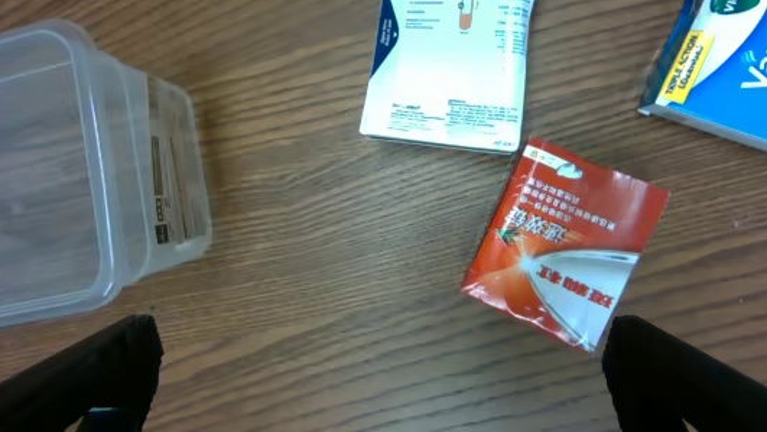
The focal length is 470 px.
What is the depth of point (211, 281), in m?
0.30
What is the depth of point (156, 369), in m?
0.10
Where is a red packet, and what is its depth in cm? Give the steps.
Position in the image: (568, 244)
Edges: (528, 321), (600, 166)
Apparent size = √((600 − 528)² + (321 − 166)²) = 171 px
Physical size ≈ 8.4 cm
Distance = focal length × physical size / apparent size = 470 × 8.4 / 171 = 23.1 cm
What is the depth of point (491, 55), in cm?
23.0
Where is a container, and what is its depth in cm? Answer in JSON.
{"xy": [55, 187], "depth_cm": 32.9}
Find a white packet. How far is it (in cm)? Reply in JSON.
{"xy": [460, 39], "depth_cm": 23.5}
